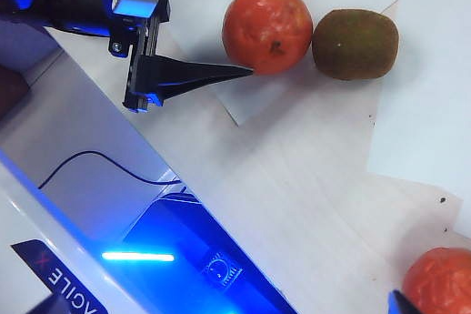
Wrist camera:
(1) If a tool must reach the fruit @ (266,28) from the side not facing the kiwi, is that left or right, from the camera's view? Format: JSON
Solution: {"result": "left"}
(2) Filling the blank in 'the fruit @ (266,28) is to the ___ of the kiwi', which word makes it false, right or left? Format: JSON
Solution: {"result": "right"}
